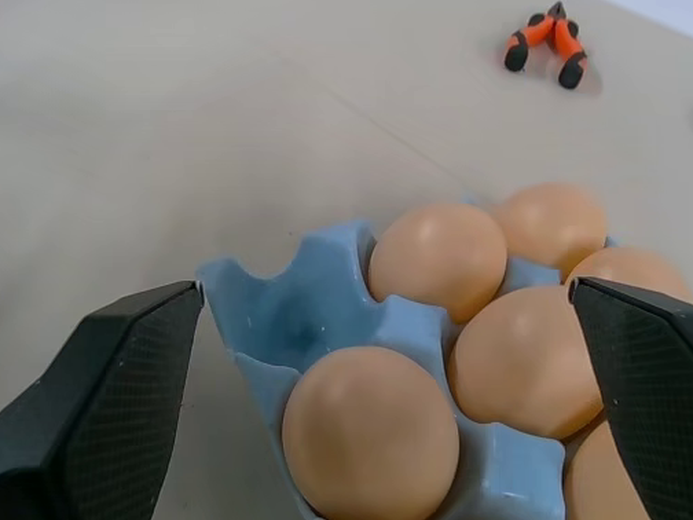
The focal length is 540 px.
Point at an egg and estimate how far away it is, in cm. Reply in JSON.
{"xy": [367, 427], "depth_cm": 12.4}
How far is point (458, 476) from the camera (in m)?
0.131
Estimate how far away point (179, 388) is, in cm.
9.0
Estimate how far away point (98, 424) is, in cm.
6.2
